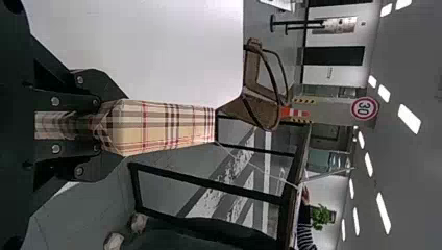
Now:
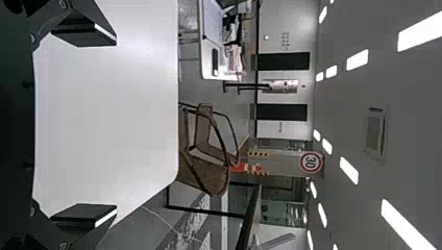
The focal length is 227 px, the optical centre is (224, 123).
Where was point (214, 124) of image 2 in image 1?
[265, 60]
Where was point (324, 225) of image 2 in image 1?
[370, 174]
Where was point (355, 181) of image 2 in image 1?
[416, 130]
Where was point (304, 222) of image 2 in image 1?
[347, 171]
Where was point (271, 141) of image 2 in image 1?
[318, 88]
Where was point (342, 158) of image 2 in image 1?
[402, 106]
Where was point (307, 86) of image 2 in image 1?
[367, 24]
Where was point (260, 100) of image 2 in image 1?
[309, 43]
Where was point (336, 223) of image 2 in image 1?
[383, 172]
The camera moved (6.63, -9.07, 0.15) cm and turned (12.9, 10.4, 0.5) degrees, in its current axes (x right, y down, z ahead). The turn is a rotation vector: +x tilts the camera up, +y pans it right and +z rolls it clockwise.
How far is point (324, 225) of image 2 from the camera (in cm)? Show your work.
Same point in image 1: (370, 174)
Lens distortion: small
Without the rotation = (370, 174) rotated by (-12.9, -10.4, -0.5) degrees = (326, 223)
Disparity in x = 326 - 324 = 2 px, too small to triangulate
Depth ~ 687.7 cm
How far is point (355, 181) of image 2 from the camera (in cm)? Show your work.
Same point in image 1: (416, 130)
Lens distortion: small
Without the rotation = (416, 130) rotated by (-12.9, -10.4, -0.5) degrees = (359, 177)
Disparity in x = 359 - 355 = 4 px, too small to triangulate
Depth ~ 454.7 cm
